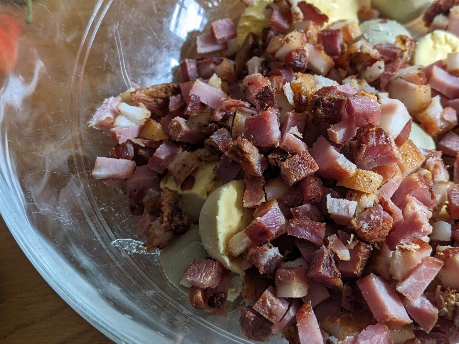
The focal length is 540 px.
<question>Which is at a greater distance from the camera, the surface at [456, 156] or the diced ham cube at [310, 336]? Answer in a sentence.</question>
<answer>In terms of distance to the camera, between the surface at [456, 156] and the diced ham cube at [310, 336] the larger belongs to the surface at [456, 156].</answer>
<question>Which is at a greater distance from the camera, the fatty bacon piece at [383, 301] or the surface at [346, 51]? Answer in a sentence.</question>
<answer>In terms of distance to the camera, between the fatty bacon piece at [383, 301] and the surface at [346, 51] the larger belongs to the surface at [346, 51].</answer>
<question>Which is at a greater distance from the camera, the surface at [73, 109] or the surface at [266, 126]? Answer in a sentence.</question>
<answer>In terms of distance to the camera, between the surface at [73, 109] and the surface at [266, 126] the larger belongs to the surface at [73, 109].</answer>
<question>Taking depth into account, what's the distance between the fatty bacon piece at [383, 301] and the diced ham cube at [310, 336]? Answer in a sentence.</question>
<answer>The distance from the fatty bacon piece at [383, 301] to the diced ham cube at [310, 336] is 1.2 inches.</answer>
